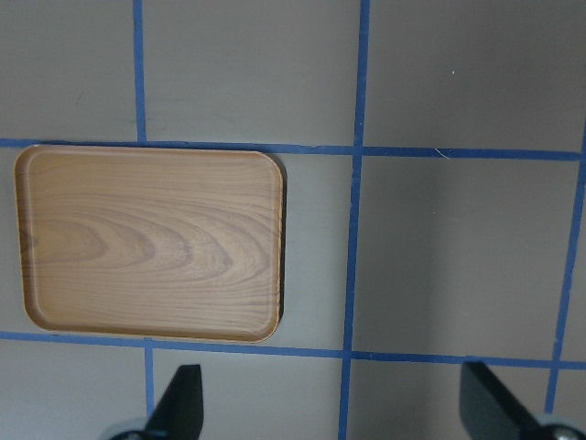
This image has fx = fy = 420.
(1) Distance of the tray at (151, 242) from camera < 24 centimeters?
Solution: no
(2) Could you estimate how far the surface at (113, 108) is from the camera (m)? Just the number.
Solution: 0.471
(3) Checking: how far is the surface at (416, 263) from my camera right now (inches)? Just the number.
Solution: 18.9
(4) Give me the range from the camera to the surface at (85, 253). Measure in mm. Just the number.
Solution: 501
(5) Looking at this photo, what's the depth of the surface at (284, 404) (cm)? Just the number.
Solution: 51.9
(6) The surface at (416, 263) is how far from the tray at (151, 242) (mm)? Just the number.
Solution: 306
